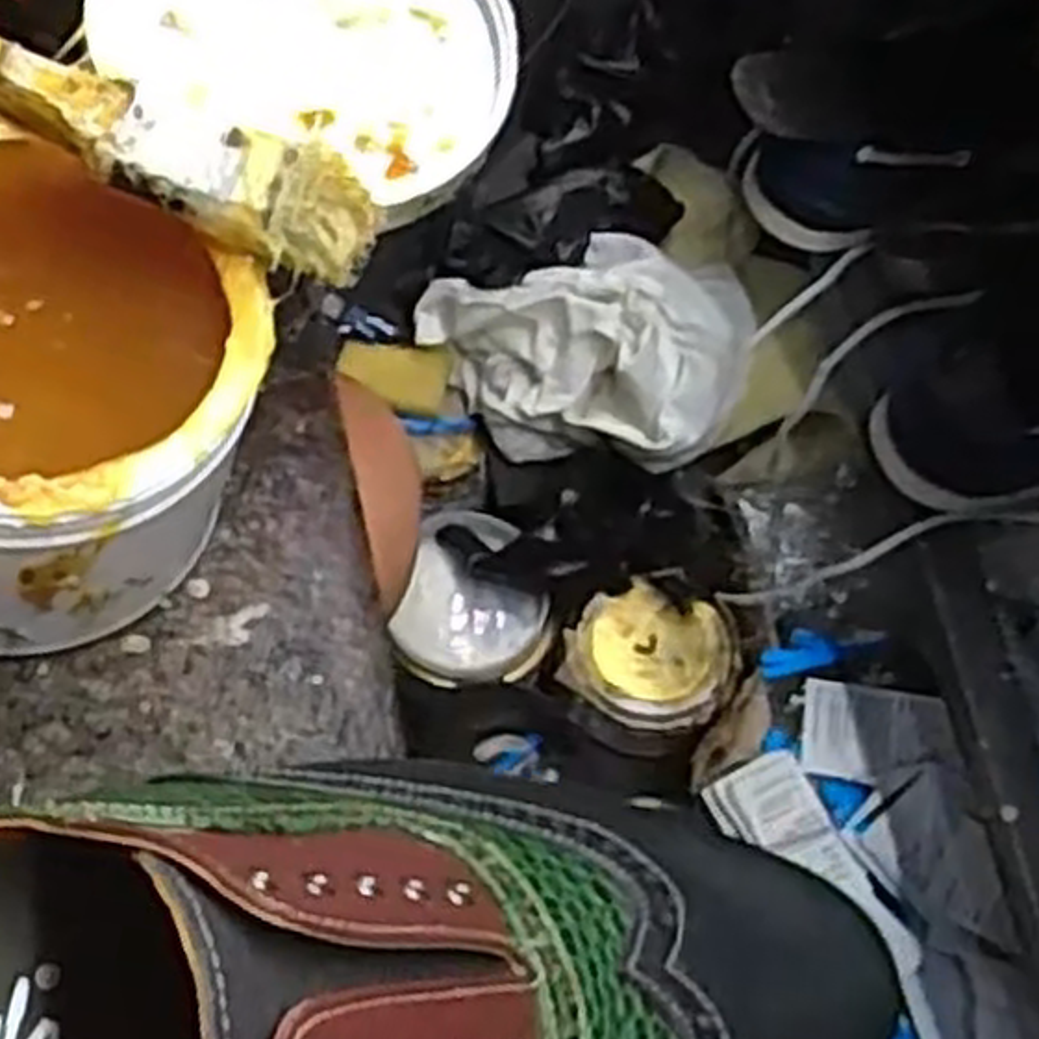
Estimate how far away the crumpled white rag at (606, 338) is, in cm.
75.8
